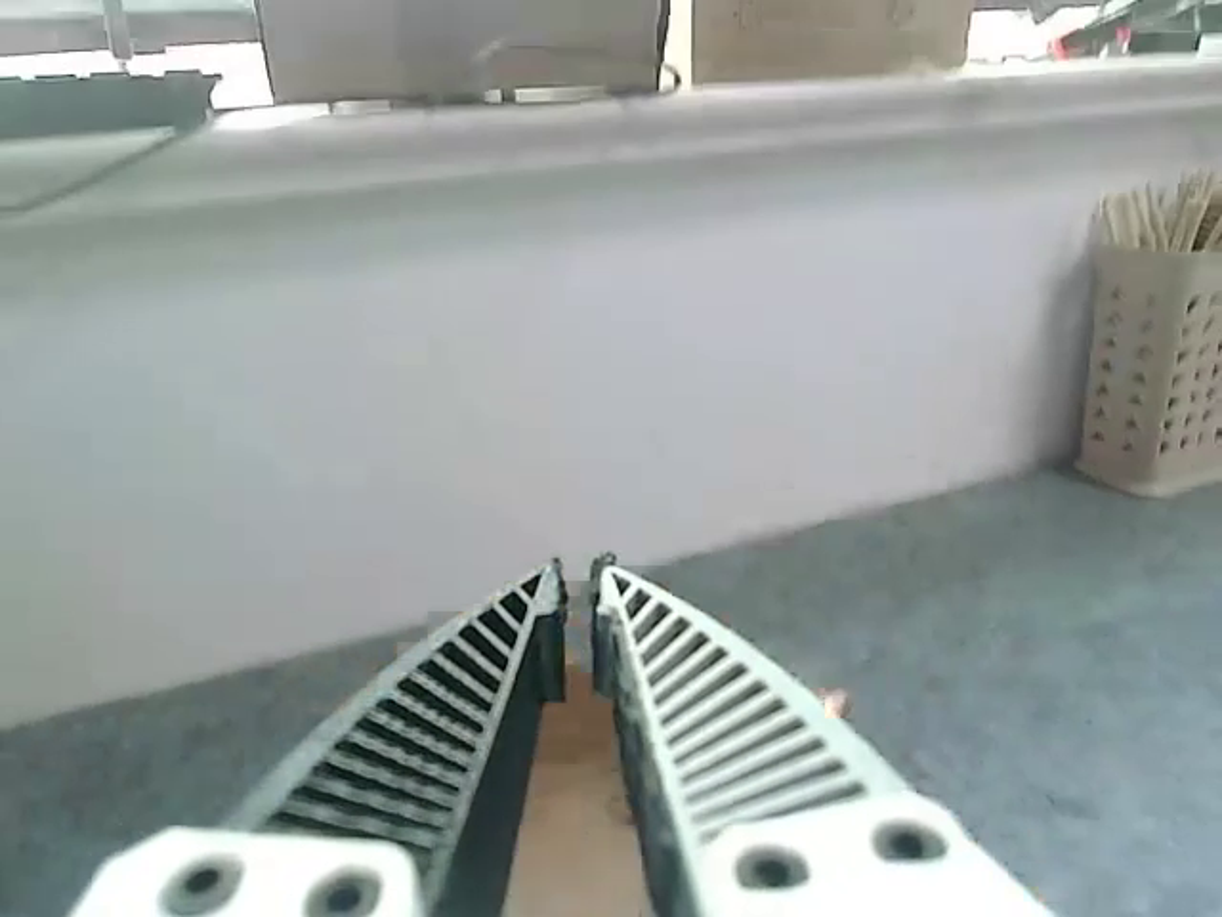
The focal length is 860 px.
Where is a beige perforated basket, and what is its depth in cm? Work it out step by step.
Position in the image: (1152, 430)
Opposite edges: (1147, 496), (1162, 253)
Size in pixels = √((1162 - 1147)² + (496 - 253)²) = 243 px
Actual size ≈ 16.1 cm
Depth = focal length × actual size / size in pixels = 860 × 16.1 / 243 = 57.0 cm
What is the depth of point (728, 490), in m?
0.553
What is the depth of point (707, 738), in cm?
8.9
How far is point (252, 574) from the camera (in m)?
0.464
